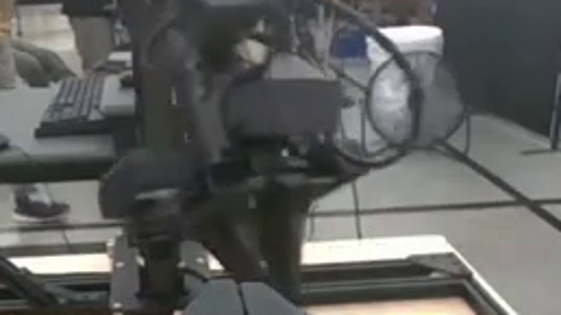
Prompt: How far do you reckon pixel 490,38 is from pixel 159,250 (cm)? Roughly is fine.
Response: 407 centimeters

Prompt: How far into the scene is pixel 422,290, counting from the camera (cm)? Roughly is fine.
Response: 86 centimeters

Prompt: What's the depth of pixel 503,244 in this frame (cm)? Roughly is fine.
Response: 306 centimeters

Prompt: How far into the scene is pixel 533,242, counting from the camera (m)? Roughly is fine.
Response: 3.10 meters

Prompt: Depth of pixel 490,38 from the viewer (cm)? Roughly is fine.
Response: 456 centimeters

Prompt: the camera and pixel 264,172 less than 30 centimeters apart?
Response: no

